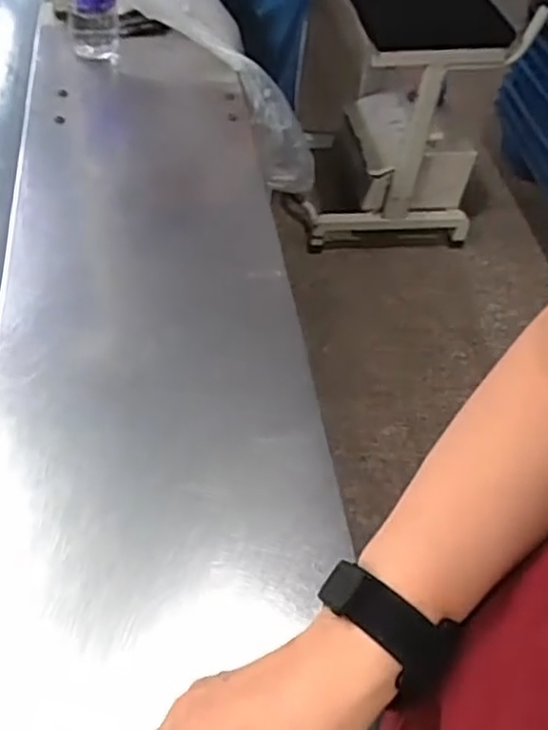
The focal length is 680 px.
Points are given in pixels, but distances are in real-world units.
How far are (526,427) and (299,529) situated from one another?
218mm

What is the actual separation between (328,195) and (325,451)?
131.9 cm

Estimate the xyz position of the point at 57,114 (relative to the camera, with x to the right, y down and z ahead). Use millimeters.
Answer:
(-251, -291, 766)

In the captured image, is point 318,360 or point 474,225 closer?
point 318,360

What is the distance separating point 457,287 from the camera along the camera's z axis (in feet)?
5.553

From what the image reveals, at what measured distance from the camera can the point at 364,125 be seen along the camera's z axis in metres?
1.674

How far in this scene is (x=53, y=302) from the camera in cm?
60.6

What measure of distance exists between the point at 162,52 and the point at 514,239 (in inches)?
48.27

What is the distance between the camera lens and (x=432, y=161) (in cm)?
161.2

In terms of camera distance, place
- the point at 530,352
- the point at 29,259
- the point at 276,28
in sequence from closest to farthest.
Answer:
1. the point at 530,352
2. the point at 29,259
3. the point at 276,28

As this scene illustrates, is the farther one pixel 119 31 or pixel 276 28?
pixel 276 28

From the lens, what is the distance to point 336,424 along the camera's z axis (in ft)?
4.619

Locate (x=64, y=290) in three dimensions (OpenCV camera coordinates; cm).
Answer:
(-19.6, -7.0, 62.0)

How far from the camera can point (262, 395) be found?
22.13 inches

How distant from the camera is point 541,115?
1.544m

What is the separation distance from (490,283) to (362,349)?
0.396 m

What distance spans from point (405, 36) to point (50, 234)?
36.74 inches

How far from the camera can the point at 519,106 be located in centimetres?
162.7

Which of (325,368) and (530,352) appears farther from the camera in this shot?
(325,368)

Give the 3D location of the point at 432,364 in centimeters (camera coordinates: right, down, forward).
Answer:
(34.9, -0.2, 154.3)

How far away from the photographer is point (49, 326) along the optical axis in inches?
22.96

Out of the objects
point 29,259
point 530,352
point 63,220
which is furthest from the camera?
point 63,220

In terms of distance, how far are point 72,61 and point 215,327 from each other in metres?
0.468
